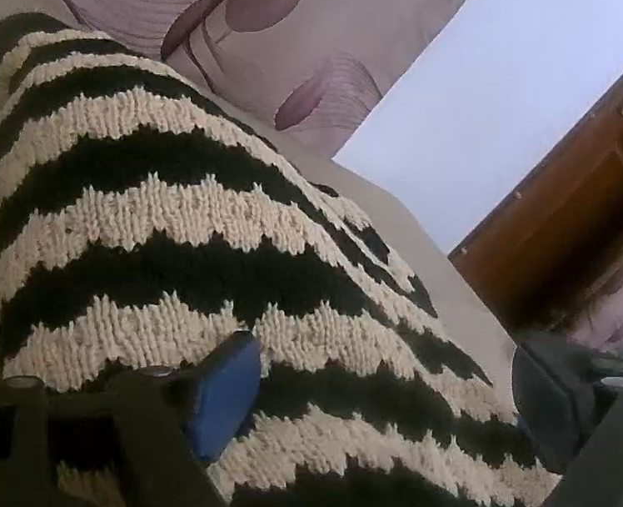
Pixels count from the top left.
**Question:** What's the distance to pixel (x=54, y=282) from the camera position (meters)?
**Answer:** Roughly 0.134 m from the viewpoint.

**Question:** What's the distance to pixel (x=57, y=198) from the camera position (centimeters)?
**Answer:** Somewhere near 14.6 cm.

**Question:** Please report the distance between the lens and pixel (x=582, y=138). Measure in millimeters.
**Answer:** That's 947 mm.

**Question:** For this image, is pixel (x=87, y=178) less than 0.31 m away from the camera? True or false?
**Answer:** True

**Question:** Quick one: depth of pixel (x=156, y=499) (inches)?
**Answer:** Roughly 2.7 in.

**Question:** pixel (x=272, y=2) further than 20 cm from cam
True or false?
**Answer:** True

